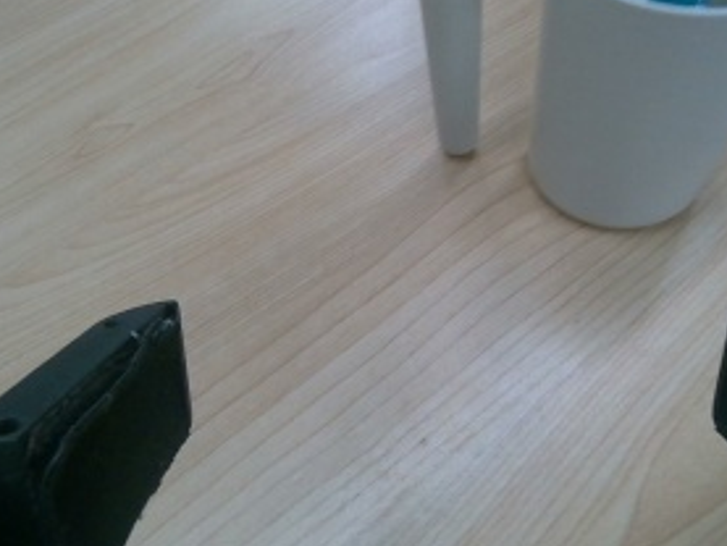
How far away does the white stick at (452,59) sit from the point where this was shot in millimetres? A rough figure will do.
206 millimetres

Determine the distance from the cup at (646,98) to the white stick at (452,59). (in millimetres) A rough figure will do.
73 millimetres

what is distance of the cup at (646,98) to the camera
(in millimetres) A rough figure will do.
159 millimetres

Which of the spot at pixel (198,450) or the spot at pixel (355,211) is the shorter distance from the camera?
the spot at pixel (198,450)

